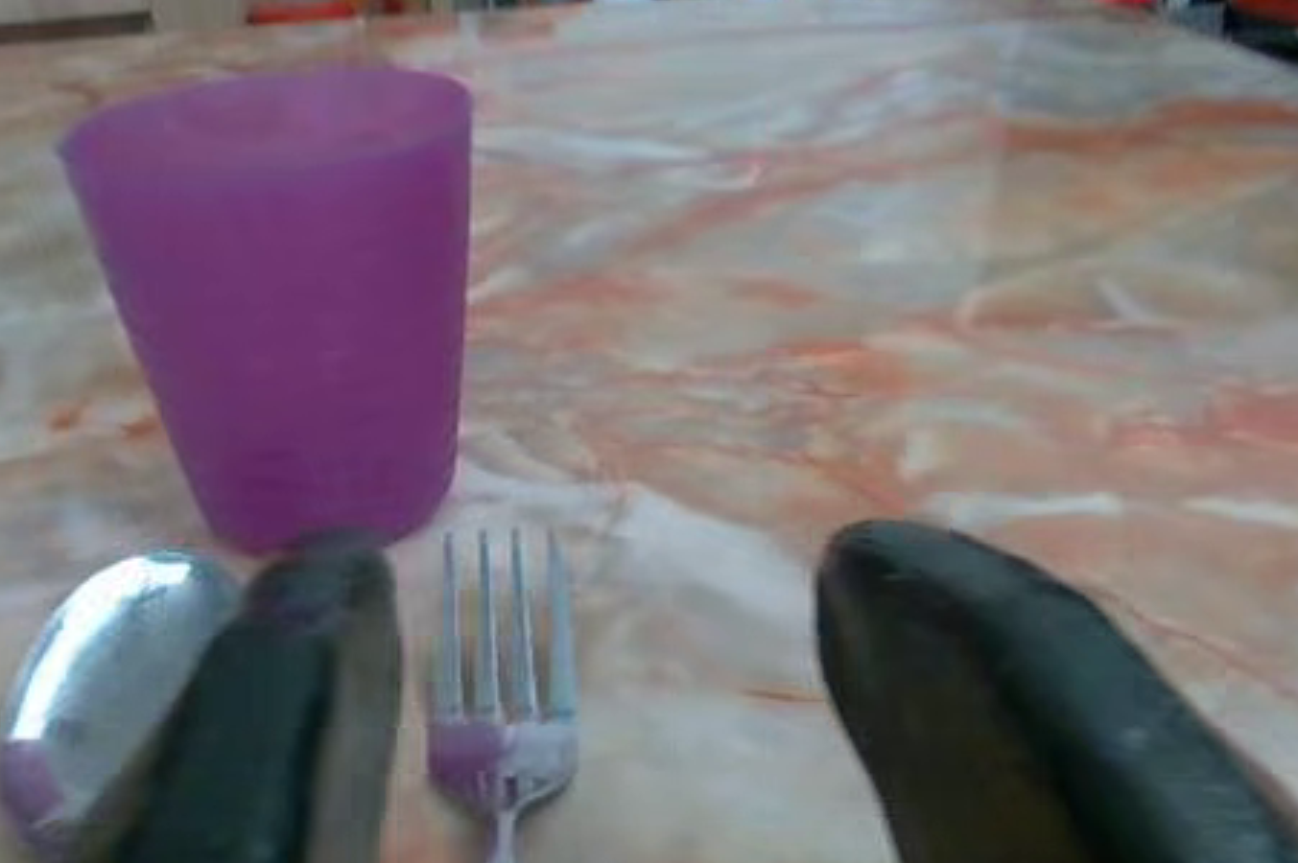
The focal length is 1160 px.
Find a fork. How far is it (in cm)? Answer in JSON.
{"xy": [499, 763], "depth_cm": 17.4}
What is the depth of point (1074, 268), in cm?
32.3
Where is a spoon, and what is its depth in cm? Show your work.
Position in the image: (116, 654)
Edge pixels: (9, 815), (185, 551)
Size in the image = √((185 − 9)² + (815 − 551)²) = 317 px
True size ≈ 4.9 cm
Distance = focal length × true size / size in the image = 1160 × 4.9 / 317 = 17.9 cm
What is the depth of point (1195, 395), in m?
0.26
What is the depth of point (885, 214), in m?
0.37
